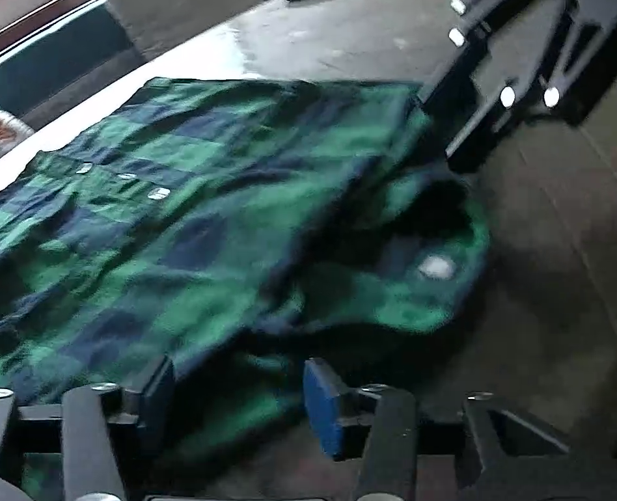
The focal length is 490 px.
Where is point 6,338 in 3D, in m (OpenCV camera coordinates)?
(-0.175, 0.052, 0.240)

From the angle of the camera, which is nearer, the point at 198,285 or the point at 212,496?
the point at 212,496

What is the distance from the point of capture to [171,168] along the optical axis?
383mm

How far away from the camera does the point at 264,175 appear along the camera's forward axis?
30.3 centimetres

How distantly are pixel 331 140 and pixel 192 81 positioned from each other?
0.258m

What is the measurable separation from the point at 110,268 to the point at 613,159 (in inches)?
12.43

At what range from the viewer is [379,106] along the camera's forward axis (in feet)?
1.118

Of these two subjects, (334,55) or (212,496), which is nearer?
(212,496)

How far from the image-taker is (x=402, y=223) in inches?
9.81

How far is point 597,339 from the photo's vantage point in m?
0.175

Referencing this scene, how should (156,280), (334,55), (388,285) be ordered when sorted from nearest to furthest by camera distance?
(388,285) → (156,280) → (334,55)

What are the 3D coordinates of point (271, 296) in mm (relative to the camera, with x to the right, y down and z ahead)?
(-17, 21, 222)

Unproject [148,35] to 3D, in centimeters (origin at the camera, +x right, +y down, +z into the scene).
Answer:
(-63.3, -89.1, 177.8)

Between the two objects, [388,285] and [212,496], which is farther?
[388,285]

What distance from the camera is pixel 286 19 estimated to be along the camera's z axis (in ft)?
2.116

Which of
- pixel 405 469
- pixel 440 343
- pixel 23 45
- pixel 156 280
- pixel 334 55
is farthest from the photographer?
pixel 23 45

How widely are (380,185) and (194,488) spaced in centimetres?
18.3

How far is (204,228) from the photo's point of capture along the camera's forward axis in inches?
10.87

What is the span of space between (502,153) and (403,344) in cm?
15.3

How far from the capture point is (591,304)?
18.9 centimetres

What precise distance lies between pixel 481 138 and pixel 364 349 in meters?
0.113

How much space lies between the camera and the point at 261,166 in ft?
1.061

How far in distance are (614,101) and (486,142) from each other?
17.3cm
